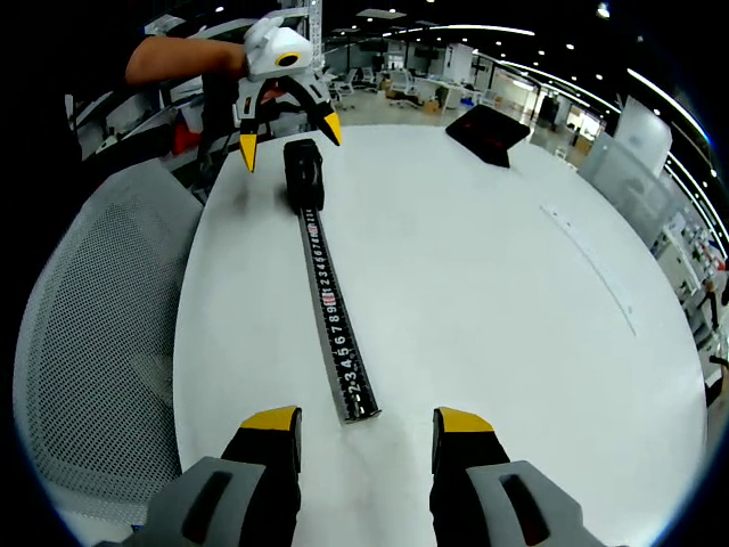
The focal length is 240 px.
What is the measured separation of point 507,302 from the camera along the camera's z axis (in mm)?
220

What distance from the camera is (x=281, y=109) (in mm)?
786

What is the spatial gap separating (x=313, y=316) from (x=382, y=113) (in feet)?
12.89

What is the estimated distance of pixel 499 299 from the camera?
0.731ft

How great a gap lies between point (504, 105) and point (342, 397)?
229.96 inches

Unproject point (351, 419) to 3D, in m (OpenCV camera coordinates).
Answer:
(-0.010, 0.086, 0.145)

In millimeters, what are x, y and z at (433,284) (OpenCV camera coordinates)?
(65, -7, 230)

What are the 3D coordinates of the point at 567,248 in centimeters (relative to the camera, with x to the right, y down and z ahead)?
(32.4, -6.8, 28.5)

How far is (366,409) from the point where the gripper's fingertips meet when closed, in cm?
2.8

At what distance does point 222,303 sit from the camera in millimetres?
209

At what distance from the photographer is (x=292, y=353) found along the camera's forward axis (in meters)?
0.18

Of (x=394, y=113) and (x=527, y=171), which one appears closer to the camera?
(x=527, y=171)

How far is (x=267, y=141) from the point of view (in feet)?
1.59

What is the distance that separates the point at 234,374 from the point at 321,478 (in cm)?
10.7

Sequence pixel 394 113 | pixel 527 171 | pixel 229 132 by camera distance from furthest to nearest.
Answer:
pixel 394 113 > pixel 229 132 > pixel 527 171

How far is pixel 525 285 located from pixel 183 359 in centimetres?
36.5

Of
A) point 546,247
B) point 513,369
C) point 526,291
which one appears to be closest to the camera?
point 513,369

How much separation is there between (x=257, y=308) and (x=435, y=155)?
1.469 ft

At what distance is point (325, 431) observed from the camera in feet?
0.49

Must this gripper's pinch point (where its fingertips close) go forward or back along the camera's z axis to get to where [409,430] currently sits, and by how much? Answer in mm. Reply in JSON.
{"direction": "forward", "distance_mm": 26}

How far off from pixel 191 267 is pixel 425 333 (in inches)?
10.73

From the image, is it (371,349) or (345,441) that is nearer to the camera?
(345,441)

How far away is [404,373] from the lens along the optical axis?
178 mm

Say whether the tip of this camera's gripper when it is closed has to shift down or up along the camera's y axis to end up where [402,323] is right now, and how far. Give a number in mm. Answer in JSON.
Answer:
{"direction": "up", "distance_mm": 34}

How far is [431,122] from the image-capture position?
2.85 m

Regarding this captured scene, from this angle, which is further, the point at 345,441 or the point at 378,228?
the point at 378,228

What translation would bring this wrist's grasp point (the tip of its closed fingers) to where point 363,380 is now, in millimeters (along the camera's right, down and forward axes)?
(-6, 0, 34)
